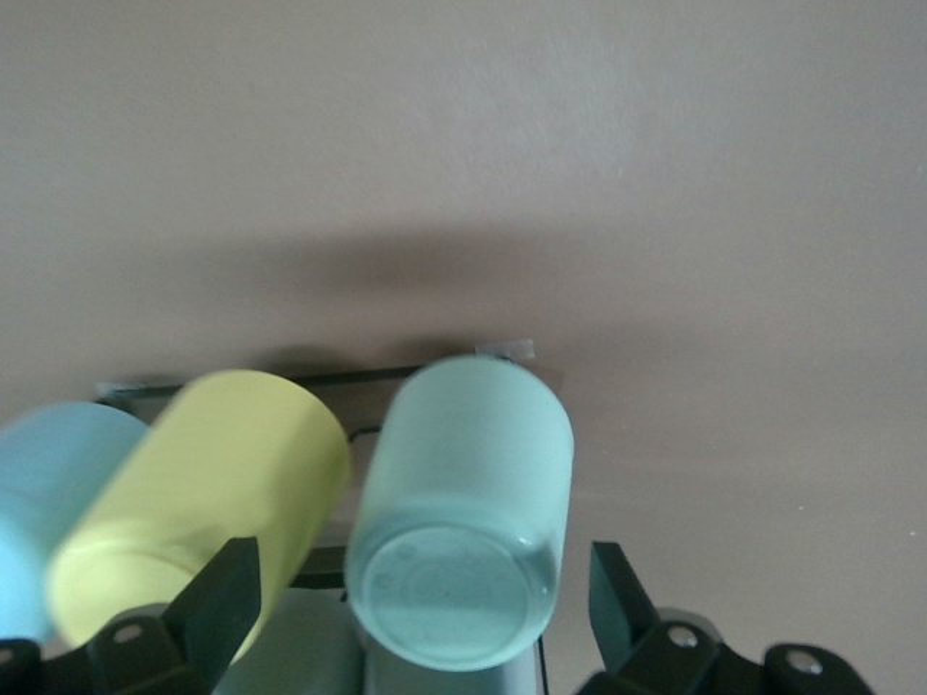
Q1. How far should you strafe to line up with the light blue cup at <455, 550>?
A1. right: 8 millimetres

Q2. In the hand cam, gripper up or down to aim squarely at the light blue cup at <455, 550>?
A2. up

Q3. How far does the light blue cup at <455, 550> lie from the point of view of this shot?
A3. 143 millimetres

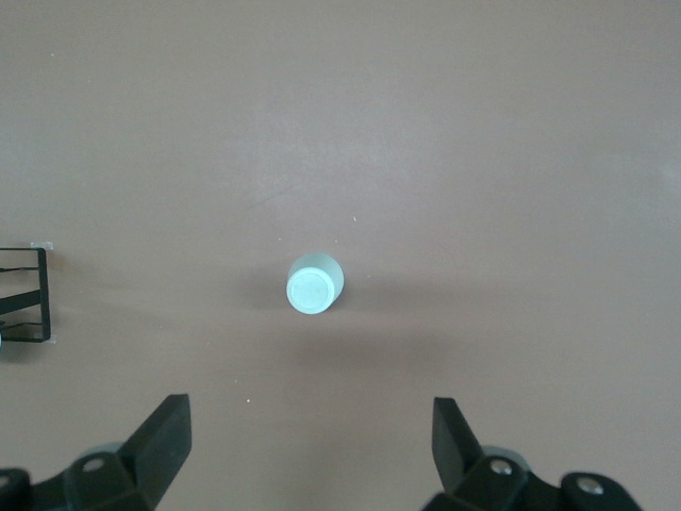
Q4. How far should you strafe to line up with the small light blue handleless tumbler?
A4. left: 18 millimetres

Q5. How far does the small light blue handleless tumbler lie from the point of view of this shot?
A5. 483 millimetres

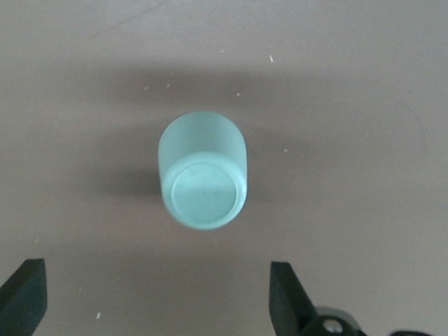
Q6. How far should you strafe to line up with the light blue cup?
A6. right: 22 millimetres

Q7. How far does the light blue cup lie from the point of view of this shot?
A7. 248 millimetres

